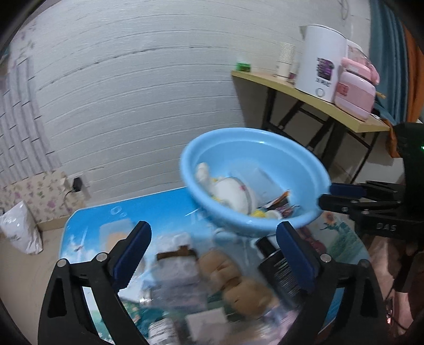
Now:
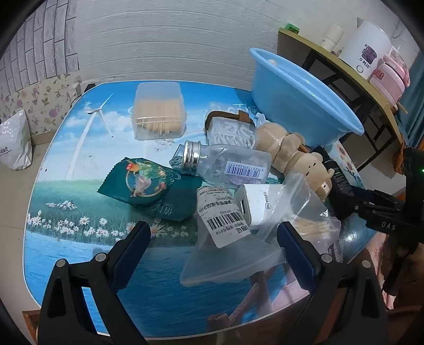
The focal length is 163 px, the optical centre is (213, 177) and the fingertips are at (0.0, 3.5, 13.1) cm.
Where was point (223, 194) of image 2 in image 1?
[160, 327]
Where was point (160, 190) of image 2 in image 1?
[136, 320]
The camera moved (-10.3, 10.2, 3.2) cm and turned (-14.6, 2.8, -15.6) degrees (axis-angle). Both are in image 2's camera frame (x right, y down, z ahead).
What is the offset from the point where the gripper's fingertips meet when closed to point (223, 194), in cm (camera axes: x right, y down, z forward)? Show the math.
In image 1: (160, 327)
Lens distortion: too large to triangulate
Depth ≈ 11.6 cm
Right of the camera = (x - centre x) · depth / focal length = (223 - 213) · 11.6 / 163 = 0.7 cm
Down from the camera = (y - centre y) · depth / focal length = (194 - 177) · 11.6 / 163 = 1.2 cm
Offset = (right, down, depth) - fingertips = (0.7, 1.2, 11.6) - (0.0, 3.5, 13.1) = (0.7, -2.3, -1.5) cm
Between the fingers? no
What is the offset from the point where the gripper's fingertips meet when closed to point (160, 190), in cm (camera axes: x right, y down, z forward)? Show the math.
In image 1: (136, 320)
Lens distortion: too large to triangulate
Depth ≈ 13.3 cm
Right of the camera ≈ -4.5 cm
Down from the camera ≈ 1.1 cm
Offset = (right, down, depth) - fingertips = (-4.5, 1.1, 13.3) - (0.0, 3.5, 13.1) = (-4.5, -2.4, 0.2) cm
Between the fingers? no
